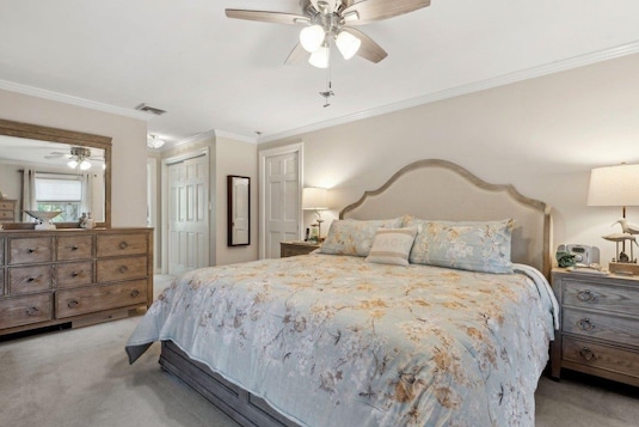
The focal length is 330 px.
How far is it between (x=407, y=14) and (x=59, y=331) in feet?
13.4

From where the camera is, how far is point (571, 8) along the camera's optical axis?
2010 mm

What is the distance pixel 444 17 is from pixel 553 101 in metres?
1.39

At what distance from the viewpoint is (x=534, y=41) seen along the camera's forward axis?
93.6 inches

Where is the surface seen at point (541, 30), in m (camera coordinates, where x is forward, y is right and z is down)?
(2.24, 1.52, -1.25)

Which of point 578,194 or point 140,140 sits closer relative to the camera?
point 578,194

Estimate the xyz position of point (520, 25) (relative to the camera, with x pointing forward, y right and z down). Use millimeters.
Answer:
(2187, 1340, -1254)

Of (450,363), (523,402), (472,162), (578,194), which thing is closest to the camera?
(450,363)

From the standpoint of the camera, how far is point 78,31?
222 centimetres

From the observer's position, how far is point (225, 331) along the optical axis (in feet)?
5.88

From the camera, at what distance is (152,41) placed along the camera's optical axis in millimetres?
2347

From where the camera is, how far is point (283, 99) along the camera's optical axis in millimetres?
3606

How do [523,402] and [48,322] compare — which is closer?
[523,402]

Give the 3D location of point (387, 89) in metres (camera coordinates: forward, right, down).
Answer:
(3.28, 0.68, -1.25)

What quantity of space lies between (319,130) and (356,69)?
1682 mm

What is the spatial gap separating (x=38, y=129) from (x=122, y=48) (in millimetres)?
1689

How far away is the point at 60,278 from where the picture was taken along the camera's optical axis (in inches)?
123

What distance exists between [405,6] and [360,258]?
2.02m

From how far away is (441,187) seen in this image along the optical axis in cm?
332

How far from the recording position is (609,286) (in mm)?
2175

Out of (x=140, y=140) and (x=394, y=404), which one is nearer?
(x=394, y=404)

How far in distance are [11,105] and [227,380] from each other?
350 centimetres

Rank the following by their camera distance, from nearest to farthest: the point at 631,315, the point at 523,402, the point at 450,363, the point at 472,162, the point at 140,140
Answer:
the point at 450,363, the point at 523,402, the point at 631,315, the point at 472,162, the point at 140,140
